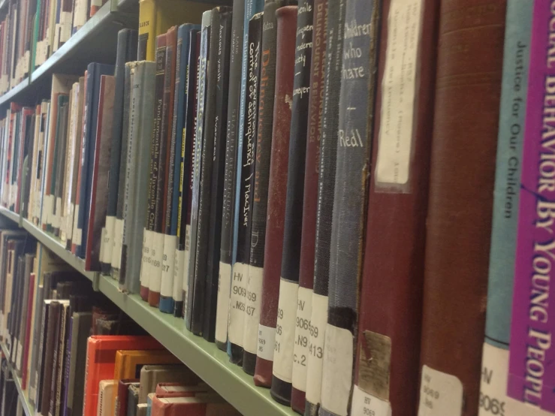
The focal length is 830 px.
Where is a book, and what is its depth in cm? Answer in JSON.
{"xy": [275, 192], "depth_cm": 53.7}
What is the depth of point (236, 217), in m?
0.584
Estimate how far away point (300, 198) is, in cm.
51.8
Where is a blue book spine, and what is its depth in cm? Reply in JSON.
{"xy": [88, 146], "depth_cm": 91.9}
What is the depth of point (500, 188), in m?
0.406
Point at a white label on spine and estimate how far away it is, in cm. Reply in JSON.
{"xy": [316, 348], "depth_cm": 48.9}
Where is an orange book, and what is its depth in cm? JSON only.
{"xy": [137, 363], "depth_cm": 79.2}
